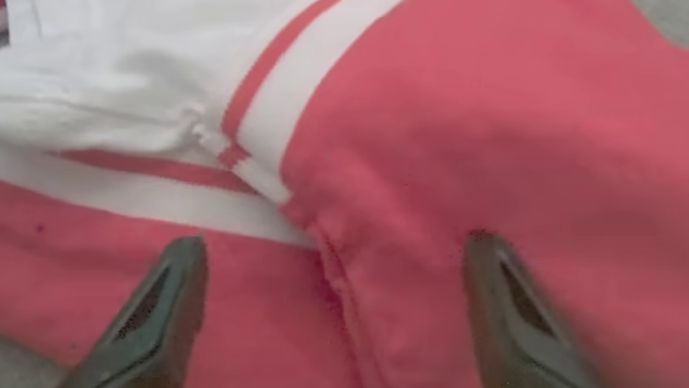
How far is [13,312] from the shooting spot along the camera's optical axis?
125 mm

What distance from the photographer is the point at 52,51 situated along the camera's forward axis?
14.4cm

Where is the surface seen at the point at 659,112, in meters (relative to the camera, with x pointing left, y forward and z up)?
(-0.050, 0.103, 0.013)

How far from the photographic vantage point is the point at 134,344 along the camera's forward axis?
8.2 centimetres

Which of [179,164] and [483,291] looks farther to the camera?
[179,164]

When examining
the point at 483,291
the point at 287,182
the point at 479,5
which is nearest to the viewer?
the point at 483,291

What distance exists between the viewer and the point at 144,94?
0.435 feet

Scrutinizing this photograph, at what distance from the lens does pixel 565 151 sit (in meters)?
0.099

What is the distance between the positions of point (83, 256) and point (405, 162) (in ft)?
0.221

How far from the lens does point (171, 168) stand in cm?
13.4

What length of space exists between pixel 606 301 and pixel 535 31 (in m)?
0.060

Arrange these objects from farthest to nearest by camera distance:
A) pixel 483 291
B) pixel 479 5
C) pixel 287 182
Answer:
pixel 479 5, pixel 287 182, pixel 483 291

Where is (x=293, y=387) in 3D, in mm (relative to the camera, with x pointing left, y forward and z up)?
(9, 117, -36)

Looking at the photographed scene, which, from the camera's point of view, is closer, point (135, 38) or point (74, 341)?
point (74, 341)

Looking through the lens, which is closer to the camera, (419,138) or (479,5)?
(419,138)

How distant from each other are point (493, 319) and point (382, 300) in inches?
0.98

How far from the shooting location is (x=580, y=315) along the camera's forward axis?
0.094m

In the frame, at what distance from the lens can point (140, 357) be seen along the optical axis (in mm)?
80

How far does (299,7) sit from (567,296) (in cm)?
8.5

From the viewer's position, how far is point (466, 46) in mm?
122

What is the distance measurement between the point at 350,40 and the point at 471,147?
35mm

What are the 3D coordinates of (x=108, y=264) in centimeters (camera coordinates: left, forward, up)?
(4.8, 12.7, -1.4)

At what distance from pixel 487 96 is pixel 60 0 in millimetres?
123
